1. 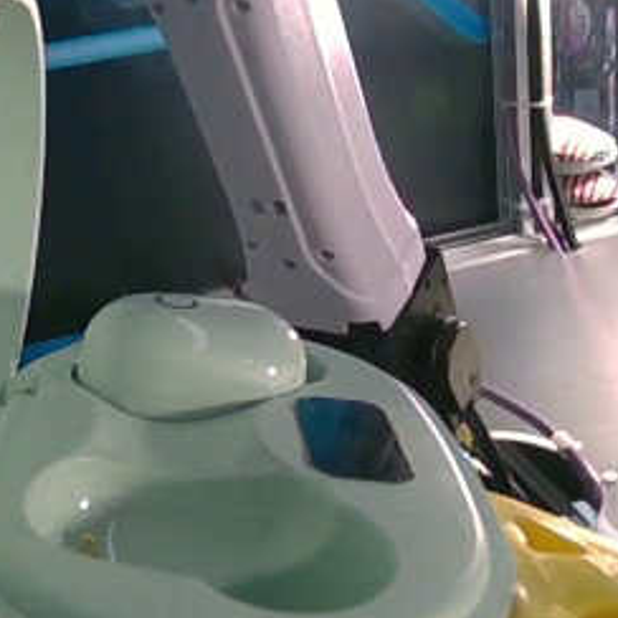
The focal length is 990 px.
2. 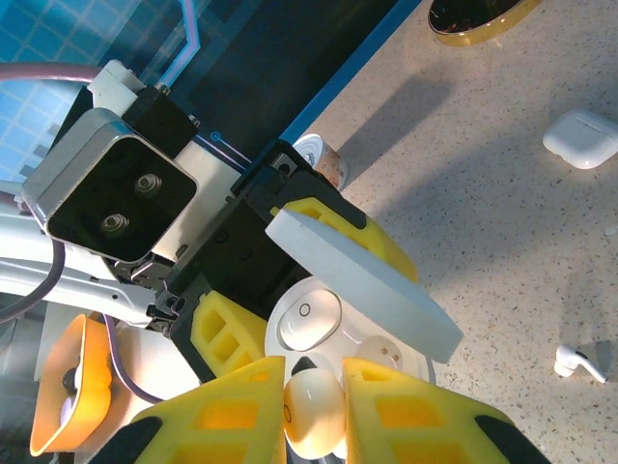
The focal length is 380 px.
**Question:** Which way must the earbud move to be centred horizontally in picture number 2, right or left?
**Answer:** left

